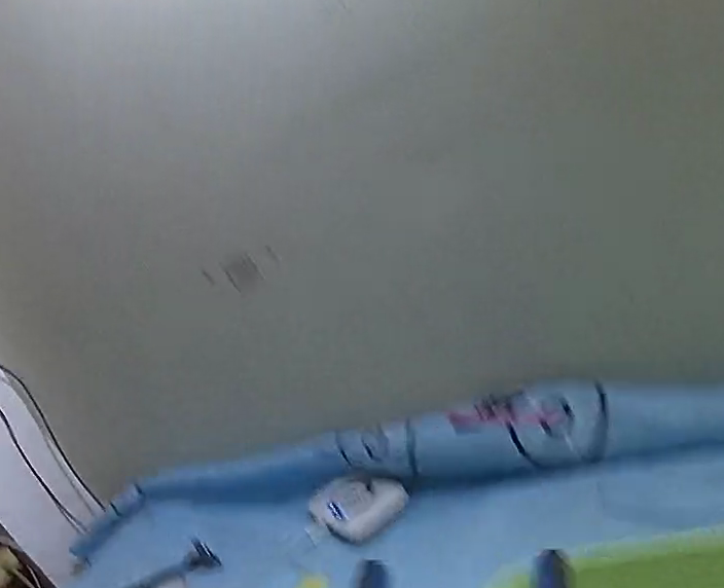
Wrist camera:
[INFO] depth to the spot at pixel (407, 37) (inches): 13.3
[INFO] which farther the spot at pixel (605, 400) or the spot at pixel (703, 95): spot at pixel (605, 400)
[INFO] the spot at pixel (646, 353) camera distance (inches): 13.6
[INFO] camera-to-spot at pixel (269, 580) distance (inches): 17.6
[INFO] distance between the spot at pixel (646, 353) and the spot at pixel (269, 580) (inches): 12.6
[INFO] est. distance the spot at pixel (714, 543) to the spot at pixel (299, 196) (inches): 12.9
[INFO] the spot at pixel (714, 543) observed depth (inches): 7.7
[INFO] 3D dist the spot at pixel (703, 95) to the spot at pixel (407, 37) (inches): 6.3
